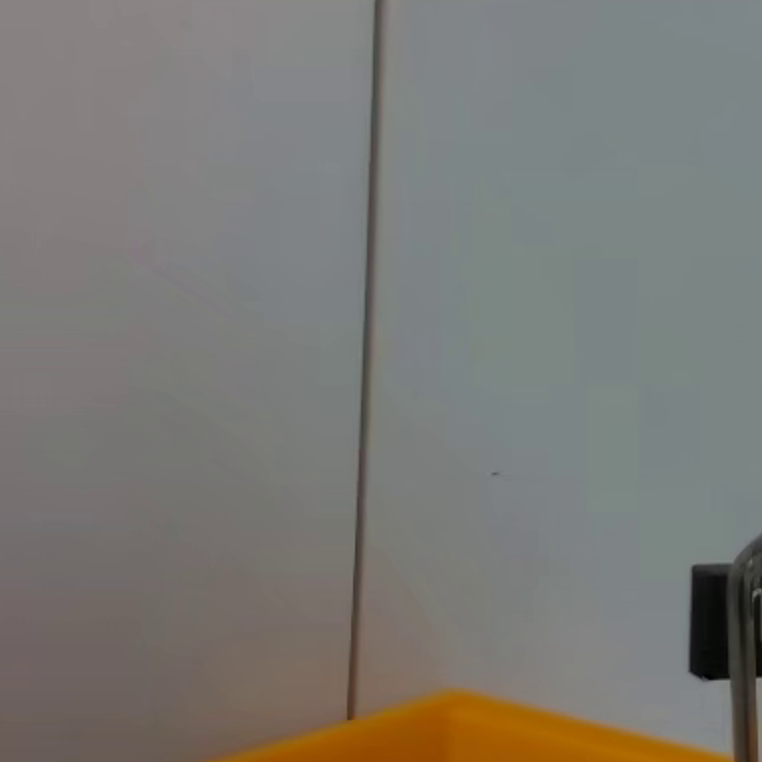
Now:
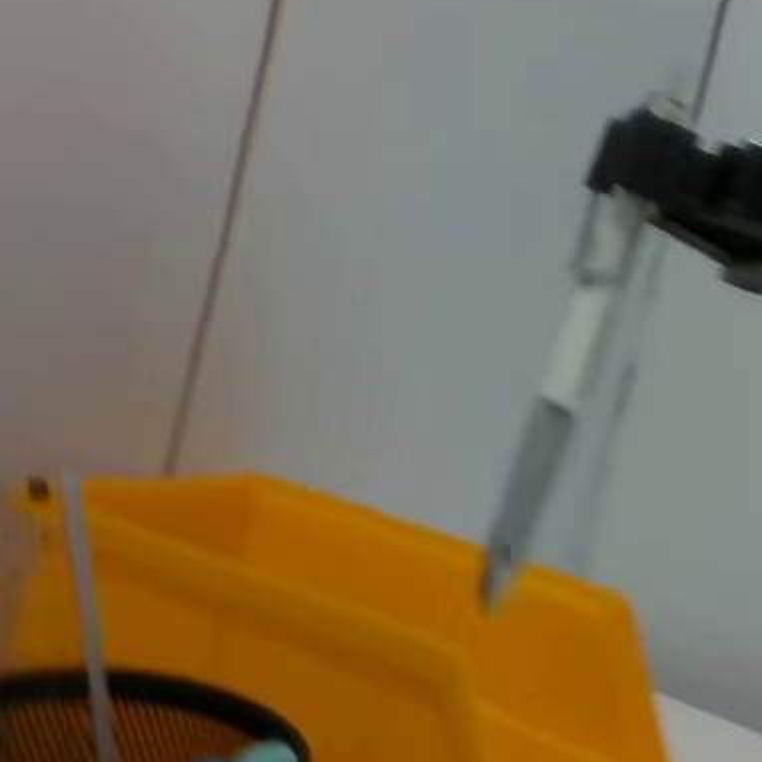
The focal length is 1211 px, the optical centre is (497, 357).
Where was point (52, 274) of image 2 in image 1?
[194, 539]
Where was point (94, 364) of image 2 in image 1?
[255, 618]
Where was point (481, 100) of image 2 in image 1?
[615, 241]
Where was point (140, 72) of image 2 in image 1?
[248, 314]
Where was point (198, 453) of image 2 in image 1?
[383, 682]
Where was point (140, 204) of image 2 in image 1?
[273, 444]
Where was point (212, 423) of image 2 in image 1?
[391, 647]
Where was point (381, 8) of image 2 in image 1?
[489, 180]
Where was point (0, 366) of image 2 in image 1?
[157, 646]
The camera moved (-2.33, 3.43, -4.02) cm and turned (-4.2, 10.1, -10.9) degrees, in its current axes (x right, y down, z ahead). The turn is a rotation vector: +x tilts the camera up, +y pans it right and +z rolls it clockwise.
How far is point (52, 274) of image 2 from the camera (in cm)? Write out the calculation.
In image 1: (194, 539)
Lens distortion: small
With the camera's turn undone = (194, 539) rotated by (4.2, -10.1, 10.9) degrees = (-65, 373)
Shift in x = -65 − 52 = -117 px
Pixels from centre = -65 − 497 = -562 px
Depth = (focal length × move right − pixels from centre × move ahead) ÷ shift = (1211 × (-2.33) − (-562) × (-4.02)) ÷ (-117) = (-2821.63 − 2259.24) ÷ (-117) = -5080.87 ÷ (-117) = 43.4 cm
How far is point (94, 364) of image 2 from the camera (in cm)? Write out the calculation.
In image 1: (255, 618)
Lens distortion: small
With the camera's turn undone = (255, 618) rotated by (4.2, -10.1, 10.9) degrees = (-12, 465)
Shift in x = -12 − 94 = -106 px
Pixels from centre = -12 − 497 = -509 px
Depth = (focal length × move right − pixels from centre × move ahead) ÷ shift = (1211 × (-2.33) − (-509) × (-4.02)) ÷ (-106) = (-2821.63 − 2046.18) ÷ (-106) = -4867.81 ÷ (-106) = 45.9 cm
